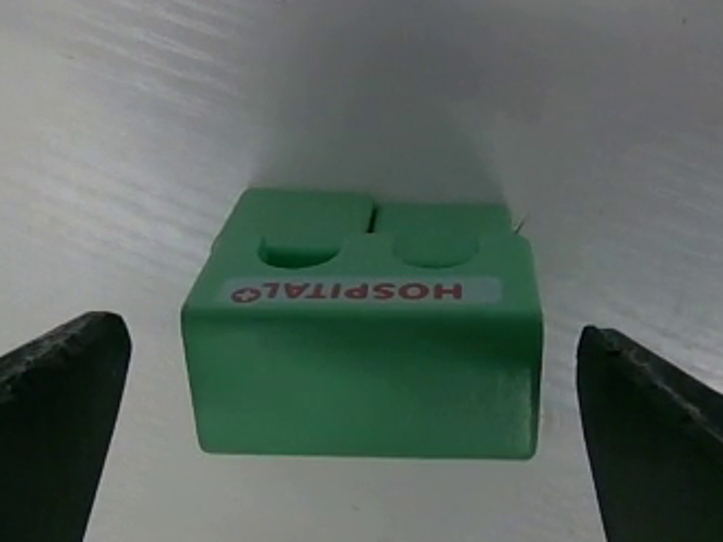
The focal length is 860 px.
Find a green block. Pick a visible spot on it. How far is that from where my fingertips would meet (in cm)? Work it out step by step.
Where the fingertips would meet: pixel (346, 339), depth ≈ 14.9 cm
Green block: pixel (360, 327), depth ≈ 13.7 cm
Ahead = object depth - fingertip depth = 13.7 - 14.9 = -1.2 cm
Right of the fingertips ≈ 0.3 cm
Down from the fingertips ≈ -0.3 cm
Total distance = √(ahead² + right² + down²) = √((-1.2)² + 0.3² + (-0.3)²) = 1.3 cm
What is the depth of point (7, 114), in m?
0.190
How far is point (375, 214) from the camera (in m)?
0.188
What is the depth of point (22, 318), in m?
0.214
